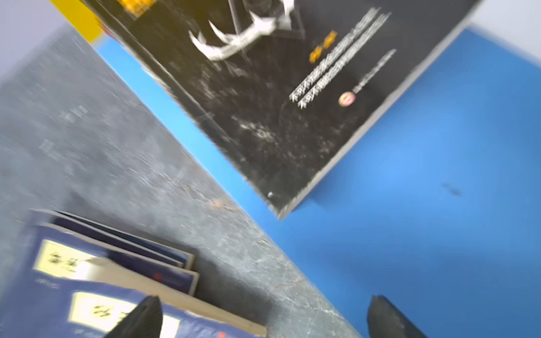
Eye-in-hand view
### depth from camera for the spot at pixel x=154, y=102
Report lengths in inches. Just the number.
7.4

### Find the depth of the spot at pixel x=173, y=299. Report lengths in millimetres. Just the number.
234

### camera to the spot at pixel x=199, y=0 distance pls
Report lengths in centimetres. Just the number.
15.4

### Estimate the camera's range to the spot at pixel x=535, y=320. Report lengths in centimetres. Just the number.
12.7

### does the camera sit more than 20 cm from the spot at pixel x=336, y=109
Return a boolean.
false

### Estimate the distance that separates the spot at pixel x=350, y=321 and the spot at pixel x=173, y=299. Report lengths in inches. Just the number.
6.8

